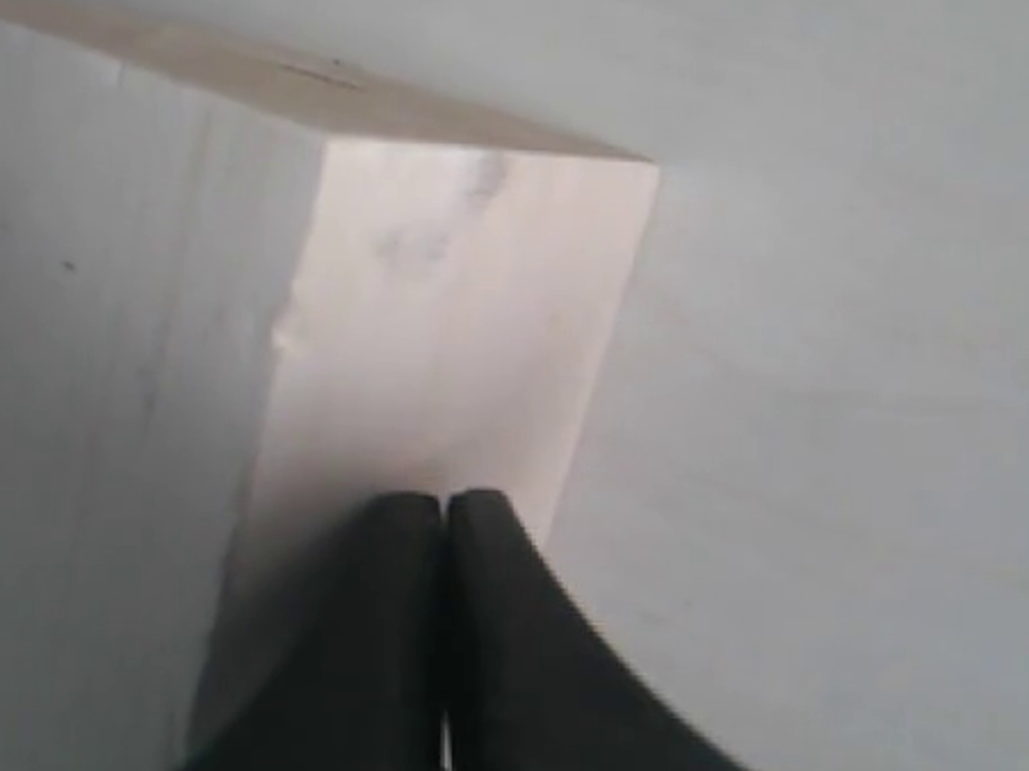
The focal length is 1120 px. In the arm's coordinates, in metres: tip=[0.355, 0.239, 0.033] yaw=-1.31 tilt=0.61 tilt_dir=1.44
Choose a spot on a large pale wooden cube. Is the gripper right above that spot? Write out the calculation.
Large pale wooden cube: at (163, 352)
Spot straight below the gripper: (638, 451)
Gap right in the image ≈ -0.019 m
Gap up in the image ≈ 0.026 m
Image right, in the arm's axes = (cos(yaw), sin(yaw)) = (cos(-1.31), sin(-1.31)) = (0.258, -0.966)
Image up, in the arm's axes = (-sin(yaw), cos(yaw)) = (0.966, 0.258)
Move = gap right × image right + gap up × image up = -0.019 × (0.258, -0.966) + 0.026 × (0.966, 0.258) = (0.020, 0.025) m
New position = tip + move = (0.355, 0.239) + (0.020, 0.025) = (0.375, 0.264) m
Distance to move = √(0.020² + 0.025²) = 0.032 m
Lined up (within 0.02 m)? 0.032 ≥ 0.02, so no
